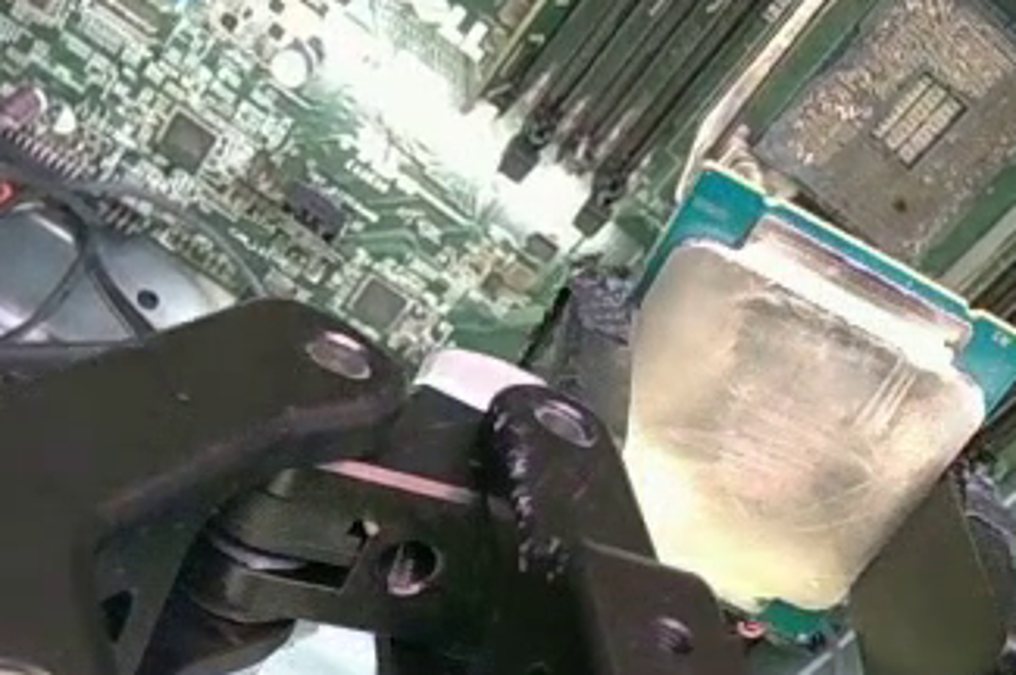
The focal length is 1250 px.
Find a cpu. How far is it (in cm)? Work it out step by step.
Position in the image: (795, 414)
Opposite edges: (633, 328), (923, 495)
Span in pixels = sqrt((923 - 633)**2 + (495 - 328)**2) = 335 px
Real span ~ 4.1 cm
Distance = focal length * real span / span in pixels = 1250 * 4.1 / 335 = 15.3 cm
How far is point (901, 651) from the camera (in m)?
0.143
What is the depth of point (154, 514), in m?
0.079
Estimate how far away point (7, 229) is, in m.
0.317
